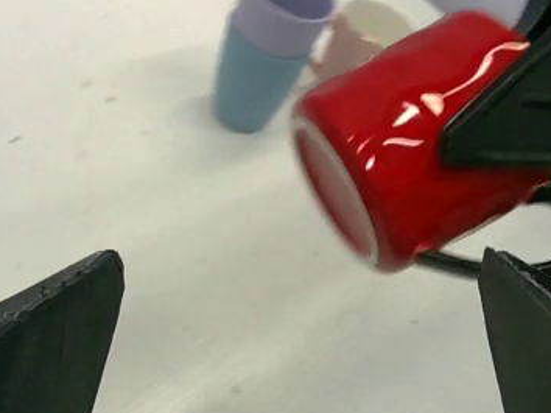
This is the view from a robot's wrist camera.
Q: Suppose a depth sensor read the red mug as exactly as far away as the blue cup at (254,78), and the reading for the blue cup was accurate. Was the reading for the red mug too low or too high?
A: too high
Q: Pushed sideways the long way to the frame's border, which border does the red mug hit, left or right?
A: left
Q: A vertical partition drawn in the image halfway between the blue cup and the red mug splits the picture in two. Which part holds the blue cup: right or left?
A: left
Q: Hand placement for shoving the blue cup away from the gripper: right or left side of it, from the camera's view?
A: right
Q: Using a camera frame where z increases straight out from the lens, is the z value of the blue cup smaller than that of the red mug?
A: no
